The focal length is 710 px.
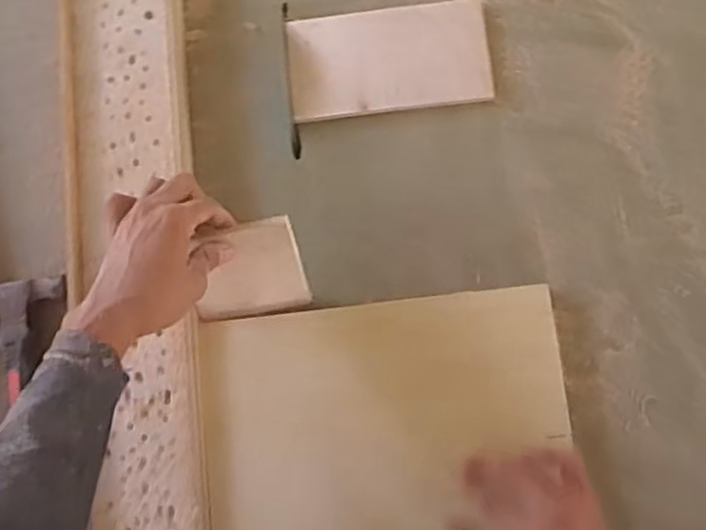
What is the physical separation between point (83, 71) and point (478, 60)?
372mm

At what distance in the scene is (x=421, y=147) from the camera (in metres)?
0.656

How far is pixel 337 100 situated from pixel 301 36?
0.070m

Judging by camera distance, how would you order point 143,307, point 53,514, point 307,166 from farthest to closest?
point 307,166 → point 143,307 → point 53,514

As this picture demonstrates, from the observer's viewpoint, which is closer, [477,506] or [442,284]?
[477,506]

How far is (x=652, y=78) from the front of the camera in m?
0.647

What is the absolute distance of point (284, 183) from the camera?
25.95 inches

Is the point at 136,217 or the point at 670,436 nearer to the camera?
the point at 136,217

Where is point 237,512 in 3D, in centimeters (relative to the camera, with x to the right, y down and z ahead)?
(-9.8, 21.1, 61.0)

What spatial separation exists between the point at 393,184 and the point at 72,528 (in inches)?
15.02

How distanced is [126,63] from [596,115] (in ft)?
1.460

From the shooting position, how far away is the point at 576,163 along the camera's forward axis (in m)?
0.648

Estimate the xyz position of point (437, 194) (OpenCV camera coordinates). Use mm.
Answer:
(78, -65, 648)

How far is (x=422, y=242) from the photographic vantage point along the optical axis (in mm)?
650

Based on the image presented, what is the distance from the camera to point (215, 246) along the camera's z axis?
0.574 meters

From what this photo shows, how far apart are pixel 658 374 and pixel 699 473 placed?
0.088m

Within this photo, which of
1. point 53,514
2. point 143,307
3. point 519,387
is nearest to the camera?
point 53,514

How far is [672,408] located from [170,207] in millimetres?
452

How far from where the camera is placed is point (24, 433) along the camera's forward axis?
442 millimetres

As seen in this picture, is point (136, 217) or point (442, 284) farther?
point (442, 284)

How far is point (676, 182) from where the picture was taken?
0.638 metres

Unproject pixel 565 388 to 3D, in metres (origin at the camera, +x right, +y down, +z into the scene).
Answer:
(0.185, 0.106, 0.613)

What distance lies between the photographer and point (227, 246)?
579mm
